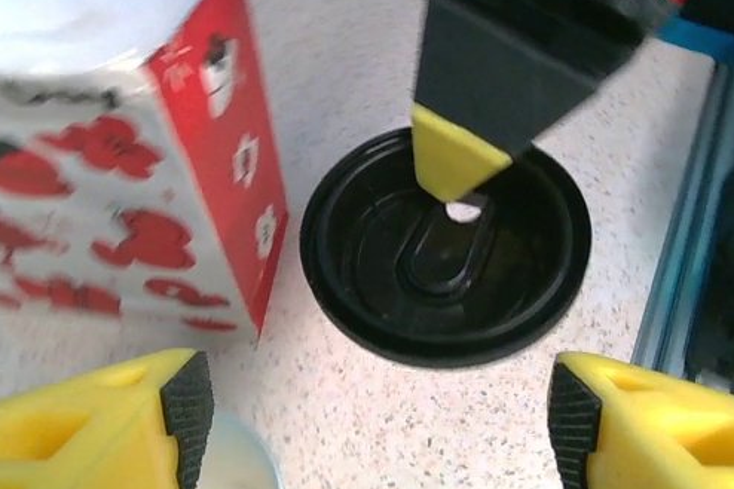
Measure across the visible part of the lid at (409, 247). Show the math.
True size ≈ 8.7 cm
Edge pixels: (301, 231), (583, 273)
Size in the image = √((583 - 301)² + (273 - 231)²) = 285 px
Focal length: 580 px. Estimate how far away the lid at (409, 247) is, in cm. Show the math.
Distance from the camera = focal length · true size / size in the image = 580 · 8.7 / 285 = 17.7 cm
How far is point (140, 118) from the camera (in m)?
0.223
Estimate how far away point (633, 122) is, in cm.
53.6
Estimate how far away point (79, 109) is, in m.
0.219
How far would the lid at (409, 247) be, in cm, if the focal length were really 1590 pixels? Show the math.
Distance from the camera = focal length · true size / size in the image = 1590 · 8.7 / 285 = 48.5 cm
